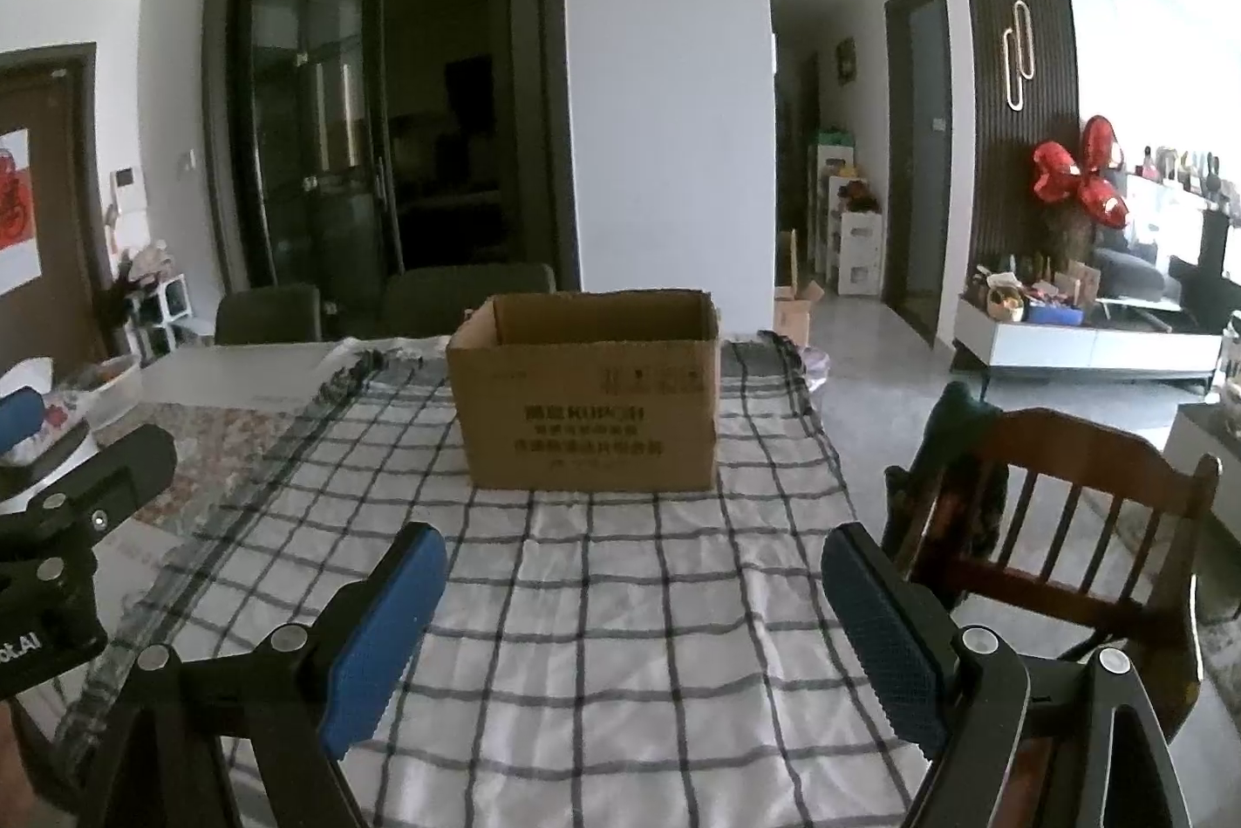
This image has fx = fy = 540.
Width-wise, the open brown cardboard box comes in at 23 cm.
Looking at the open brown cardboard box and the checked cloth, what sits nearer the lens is the checked cloth.
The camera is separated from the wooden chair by 42 cm.
